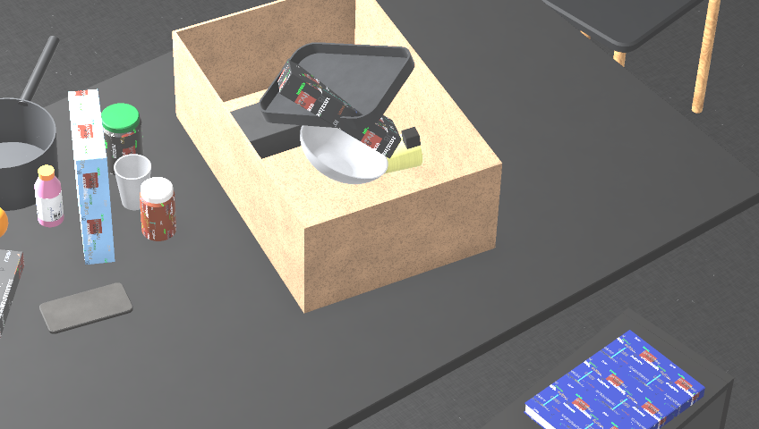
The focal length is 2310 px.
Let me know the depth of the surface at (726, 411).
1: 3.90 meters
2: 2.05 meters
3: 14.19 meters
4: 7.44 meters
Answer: 1
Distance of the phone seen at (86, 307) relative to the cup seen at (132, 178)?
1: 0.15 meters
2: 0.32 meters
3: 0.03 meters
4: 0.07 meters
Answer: 2
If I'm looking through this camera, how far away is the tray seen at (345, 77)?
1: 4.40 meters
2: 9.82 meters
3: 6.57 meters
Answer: 1
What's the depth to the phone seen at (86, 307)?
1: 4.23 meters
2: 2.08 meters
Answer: 1
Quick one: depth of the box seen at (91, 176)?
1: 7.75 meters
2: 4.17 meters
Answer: 2
